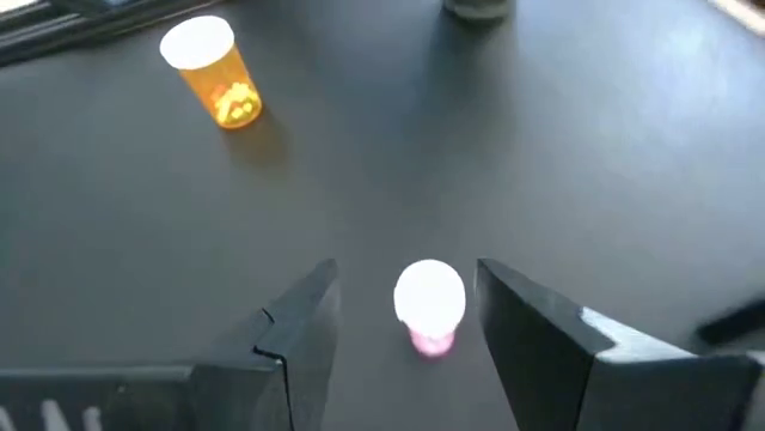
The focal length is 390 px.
The width across the white cap works out to 27 mm.
The white cap lies at roughly 147 mm from the camera.
